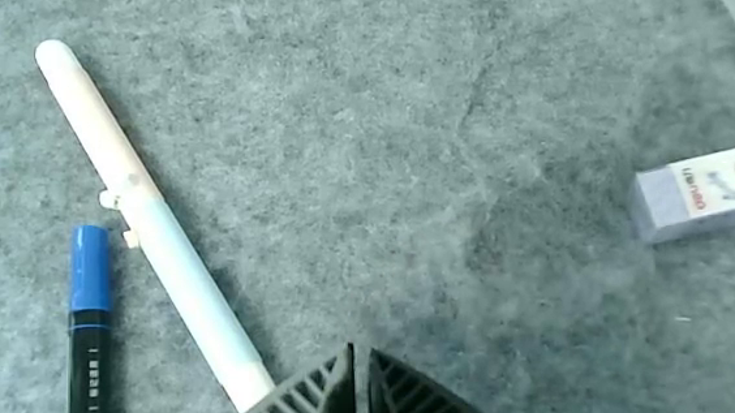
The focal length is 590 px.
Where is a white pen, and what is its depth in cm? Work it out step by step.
Pixel: (146, 213)
Endpoints: (126, 237), (171, 210)
Span in pixels = √((171 − 126)² + (237 − 210)²) = 52 px
Real span ≈ 1.6 cm
Depth = focal length × real span ÷ span in pixels = 590 × 1.6 ÷ 52 = 18.2 cm
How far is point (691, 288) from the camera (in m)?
0.16
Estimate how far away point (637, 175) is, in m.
0.16
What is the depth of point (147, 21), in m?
0.21
